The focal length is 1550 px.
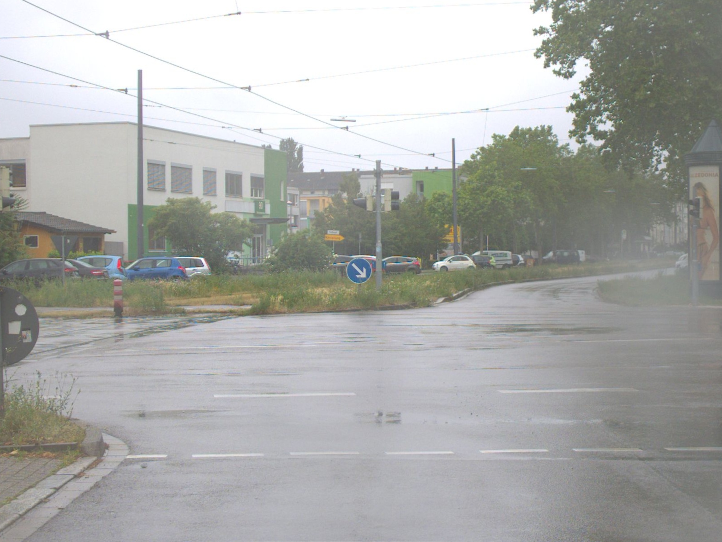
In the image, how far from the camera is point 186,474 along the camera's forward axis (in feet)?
33.6

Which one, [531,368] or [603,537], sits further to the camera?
[531,368]

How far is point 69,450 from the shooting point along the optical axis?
10.8 metres

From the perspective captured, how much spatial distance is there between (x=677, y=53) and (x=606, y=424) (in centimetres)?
3755

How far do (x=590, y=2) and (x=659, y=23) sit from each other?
9214 mm

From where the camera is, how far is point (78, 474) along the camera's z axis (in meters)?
10.4

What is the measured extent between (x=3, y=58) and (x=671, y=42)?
4222 centimetres

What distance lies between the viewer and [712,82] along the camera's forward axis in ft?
160

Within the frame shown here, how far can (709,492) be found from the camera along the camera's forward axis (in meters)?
9.67

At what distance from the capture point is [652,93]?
160 feet

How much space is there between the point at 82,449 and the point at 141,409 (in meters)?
3.68

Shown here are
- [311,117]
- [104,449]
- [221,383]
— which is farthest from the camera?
[311,117]

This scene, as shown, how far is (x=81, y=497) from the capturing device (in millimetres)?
9262

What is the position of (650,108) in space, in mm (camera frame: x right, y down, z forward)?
(10468, -5822, 56135)

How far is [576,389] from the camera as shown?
16352 mm

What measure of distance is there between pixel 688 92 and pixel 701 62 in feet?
4.33

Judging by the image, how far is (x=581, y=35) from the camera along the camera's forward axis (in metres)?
53.0

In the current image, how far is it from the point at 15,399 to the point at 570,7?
4570 cm

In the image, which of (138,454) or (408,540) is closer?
(408,540)

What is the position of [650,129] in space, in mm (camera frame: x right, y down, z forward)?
(10439, -5068, 55852)

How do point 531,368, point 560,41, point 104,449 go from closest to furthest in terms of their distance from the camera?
point 104,449
point 531,368
point 560,41

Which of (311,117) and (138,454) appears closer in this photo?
(138,454)

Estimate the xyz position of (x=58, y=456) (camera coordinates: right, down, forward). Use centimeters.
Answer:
(-210, 127, 1070)
